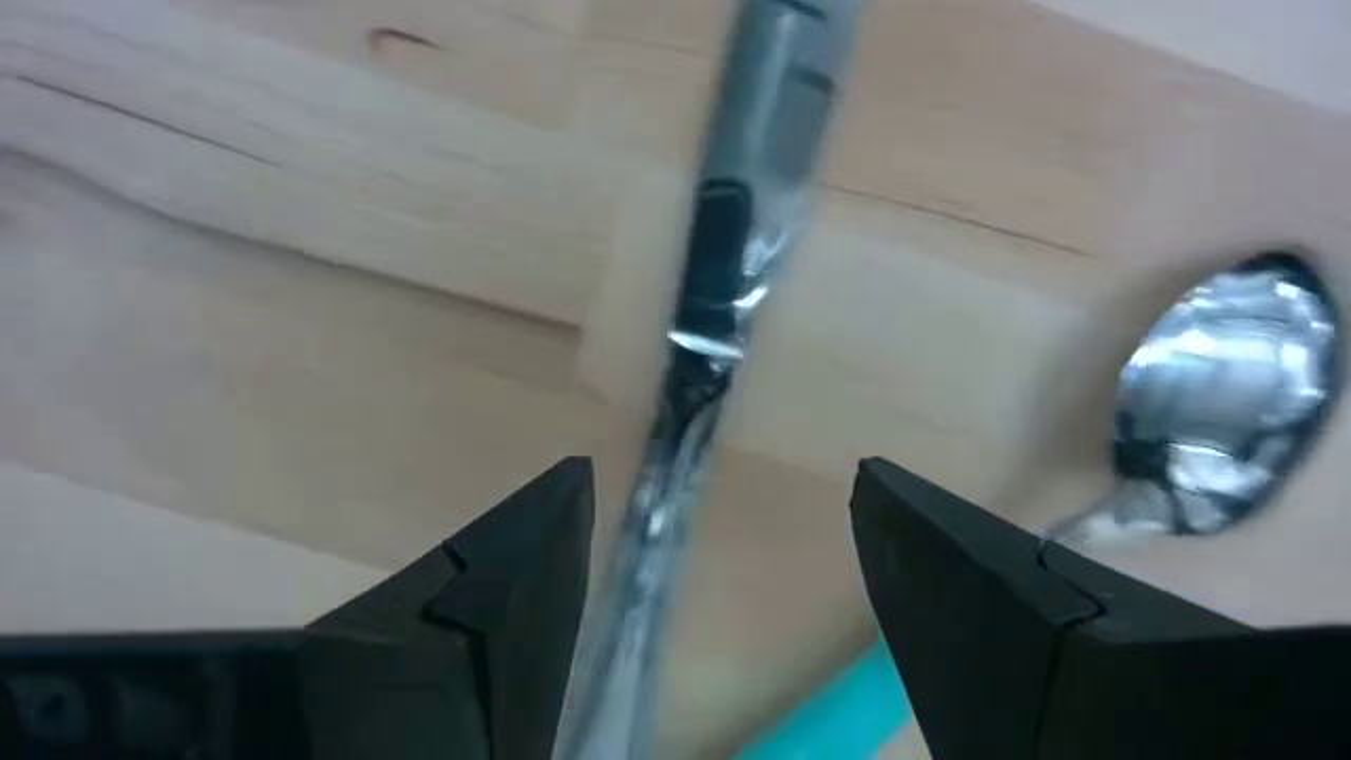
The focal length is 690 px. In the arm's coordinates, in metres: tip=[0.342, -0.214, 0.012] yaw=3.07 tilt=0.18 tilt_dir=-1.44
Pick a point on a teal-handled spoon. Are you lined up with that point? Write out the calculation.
Teal-handled spoon: pixel (1221, 391)
Where the gripper would land: (733, 455)
Gap right in the picture ≈ 0.088 m
Gap up in the picture ≈ 0.013 m
Picture right, in the arm's axes = (cos(yaw), sin(yaw)) = (cos(3.07), sin(3.07)) = (-0.997, 0.072)
Picture up, in the arm's axes = (-sin(yaw), cos(yaw)) = (-0.072, -0.997)
Move = gap right × picture right + gap up × picture up = 0.088 × (-0.997, 0.072) + 0.013 × (-0.072, -0.997) = (-0.089, -0.007) m
New position = tip + move = (0.342, -0.214) + (-0.089, -0.007) = (0.253, -0.221) m
Length of the move = √((-0.089)² + (-0.007)²) = 0.089 m
Lined up (within 0.02 m)? 0.089 ≥ 0.02, so no
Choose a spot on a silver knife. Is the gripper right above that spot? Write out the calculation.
Silver knife: pixel (718, 336)
Where the gripper would land: (733, 455)
Gap right in the picture ≈ -0.003 m
Gap up in the picture ≈ 0.023 m
Picture right, in the arm's axes = (cos(yaw), sin(yaw)) = (cos(3.07), sin(3.07)) = (-0.997, 0.072)
Picture up, in the arm's axes = (-sin(yaw), cos(yaw)) = (-0.072, -0.997)
Move = gap right × picture right + gap up × picture up = -0.003 × (-0.997, 0.072) + 0.023 × (-0.072, -0.997) = (0.001, -0.023) m
New position = tip + move = (0.342, -0.214) + (0.001, -0.023) = (0.343, -0.237) m
Length of the move = √(0.001² + (-0.023)²) = 0.023 m
Lined up (within 0.02 m)? 0.023 ≥ 0.02, so no
